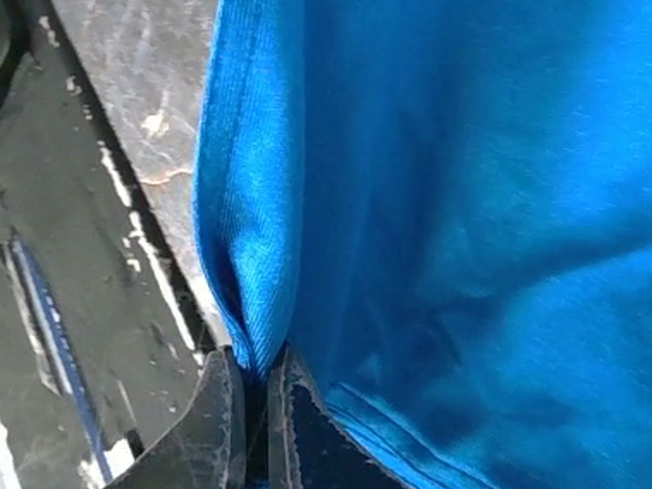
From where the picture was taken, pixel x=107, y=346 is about 249mm away.
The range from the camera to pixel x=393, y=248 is 175mm.
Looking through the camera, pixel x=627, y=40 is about 153mm away.
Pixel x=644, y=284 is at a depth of 150mm.
